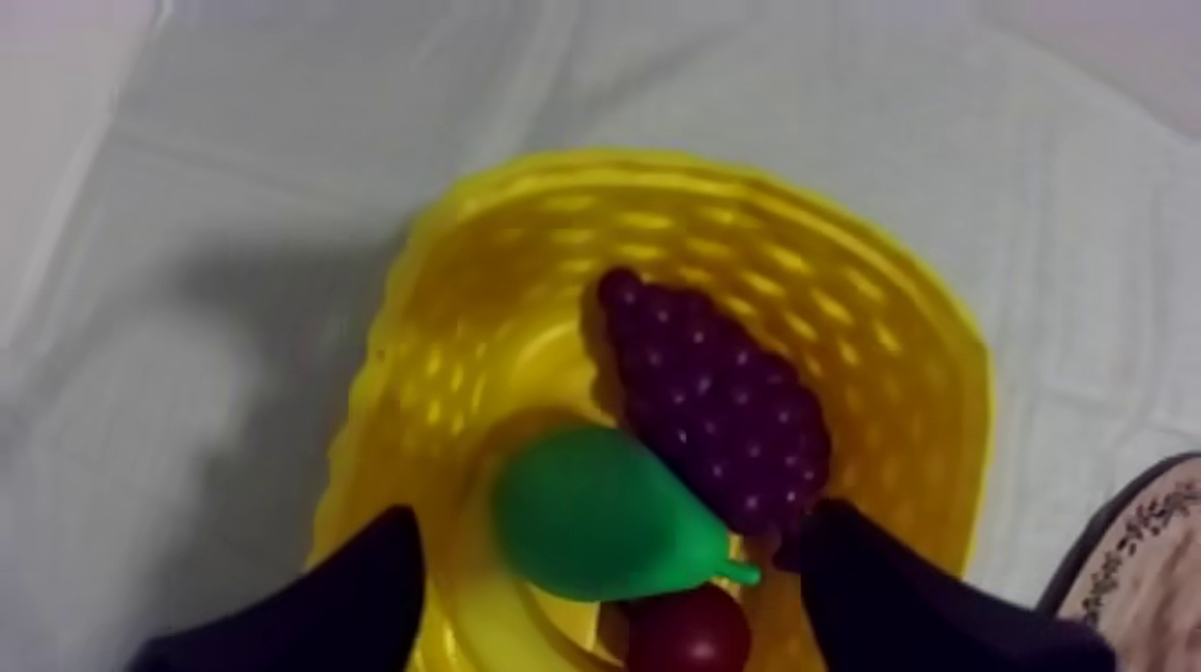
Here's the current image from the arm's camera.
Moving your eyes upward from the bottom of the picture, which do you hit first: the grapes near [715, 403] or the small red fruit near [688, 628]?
The small red fruit.
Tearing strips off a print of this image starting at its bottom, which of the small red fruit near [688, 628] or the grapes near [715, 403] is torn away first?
The small red fruit.
